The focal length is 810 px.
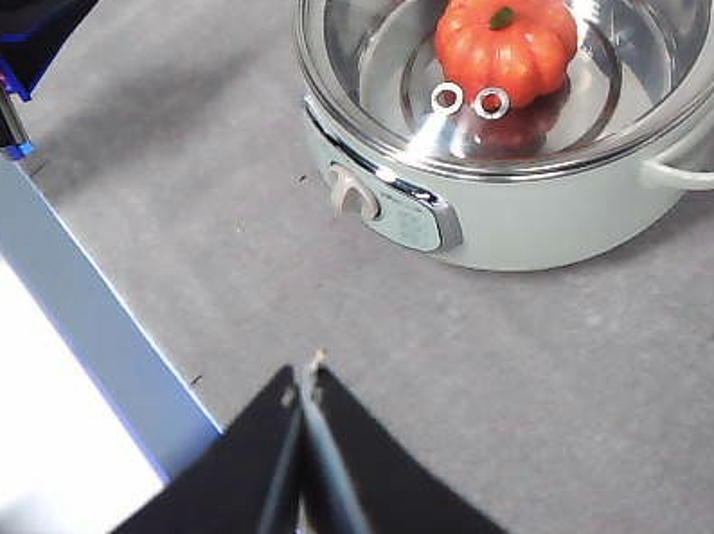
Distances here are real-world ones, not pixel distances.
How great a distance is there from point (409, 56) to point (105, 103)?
245 millimetres

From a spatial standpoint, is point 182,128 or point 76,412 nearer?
point 76,412

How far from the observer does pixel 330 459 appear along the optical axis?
99mm

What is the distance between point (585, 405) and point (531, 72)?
19.2cm

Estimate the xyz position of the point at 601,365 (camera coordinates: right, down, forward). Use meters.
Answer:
(0.141, 0.057, 0.486)

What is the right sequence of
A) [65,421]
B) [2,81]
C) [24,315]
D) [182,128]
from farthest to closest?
[182,128] > [24,315] > [65,421] > [2,81]

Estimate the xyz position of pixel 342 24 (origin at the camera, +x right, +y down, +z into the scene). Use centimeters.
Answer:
(-0.9, -15.0, 49.5)

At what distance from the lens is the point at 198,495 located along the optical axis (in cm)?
8.8

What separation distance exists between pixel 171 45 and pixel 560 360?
380 millimetres

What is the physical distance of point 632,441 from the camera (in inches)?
18.44

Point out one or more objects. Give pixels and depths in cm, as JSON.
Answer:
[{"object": "pumpkin", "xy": [506, 44], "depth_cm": 45.6}]

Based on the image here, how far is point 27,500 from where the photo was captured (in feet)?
1.661

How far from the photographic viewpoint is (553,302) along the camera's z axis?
50.5 centimetres

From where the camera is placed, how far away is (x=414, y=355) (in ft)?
1.664

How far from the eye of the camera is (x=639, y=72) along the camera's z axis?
1.701 ft

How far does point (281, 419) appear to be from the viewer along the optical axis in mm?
107

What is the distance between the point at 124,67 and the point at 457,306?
0.330 meters

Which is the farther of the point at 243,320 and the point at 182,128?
the point at 182,128
